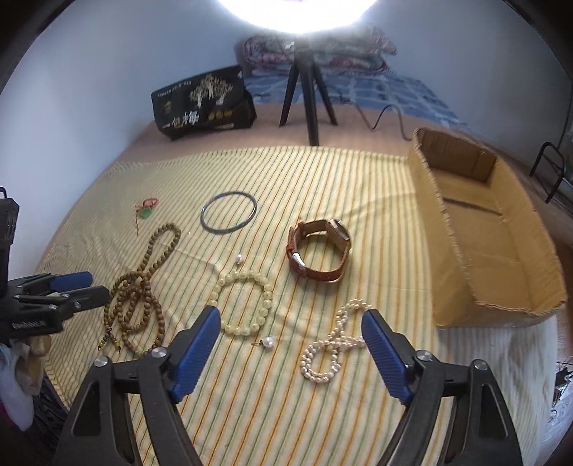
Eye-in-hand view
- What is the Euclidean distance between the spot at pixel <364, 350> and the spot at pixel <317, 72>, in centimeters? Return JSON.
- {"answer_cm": 40.6}
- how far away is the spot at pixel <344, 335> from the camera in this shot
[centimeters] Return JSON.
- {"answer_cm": 16.1}
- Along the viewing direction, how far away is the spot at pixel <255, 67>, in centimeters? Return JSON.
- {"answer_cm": 85.5}
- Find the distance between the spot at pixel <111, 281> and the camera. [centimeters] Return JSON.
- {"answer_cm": 21.2}
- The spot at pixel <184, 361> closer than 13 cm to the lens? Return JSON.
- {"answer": true}
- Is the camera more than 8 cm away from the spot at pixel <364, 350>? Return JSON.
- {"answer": true}
